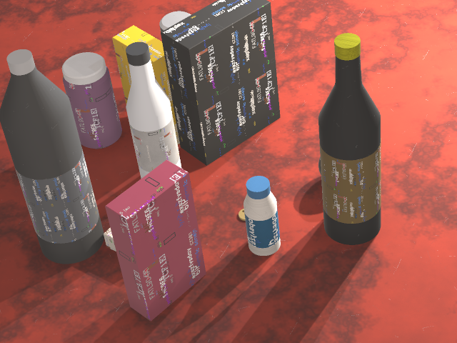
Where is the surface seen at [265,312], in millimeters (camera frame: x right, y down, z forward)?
(47, 176, 1294)

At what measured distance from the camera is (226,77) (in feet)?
4.742

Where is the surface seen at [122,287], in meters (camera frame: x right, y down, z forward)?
(-0.138, 0.151, 1.349)

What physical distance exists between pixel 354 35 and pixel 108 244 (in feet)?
1.469

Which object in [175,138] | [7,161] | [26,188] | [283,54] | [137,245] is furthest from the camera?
[283,54]

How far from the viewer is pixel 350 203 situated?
4.306 feet

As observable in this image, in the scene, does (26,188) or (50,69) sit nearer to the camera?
(26,188)

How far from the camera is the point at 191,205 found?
49.71 inches

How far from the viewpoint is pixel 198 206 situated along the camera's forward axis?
4.750 feet

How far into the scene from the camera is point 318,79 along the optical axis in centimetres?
163.3

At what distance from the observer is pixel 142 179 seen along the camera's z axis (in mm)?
1228

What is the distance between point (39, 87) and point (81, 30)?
59.4cm

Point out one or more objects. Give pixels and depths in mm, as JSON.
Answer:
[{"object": "jar", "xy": [92, 100], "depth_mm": 1493}, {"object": "box", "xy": [157, 239], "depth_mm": 1239}]

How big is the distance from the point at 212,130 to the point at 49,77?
370mm

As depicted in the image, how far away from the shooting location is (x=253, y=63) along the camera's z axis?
1.470 metres

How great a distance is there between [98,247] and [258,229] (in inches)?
8.95

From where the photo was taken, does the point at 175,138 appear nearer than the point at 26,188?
No

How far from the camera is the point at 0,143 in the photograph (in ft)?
5.229
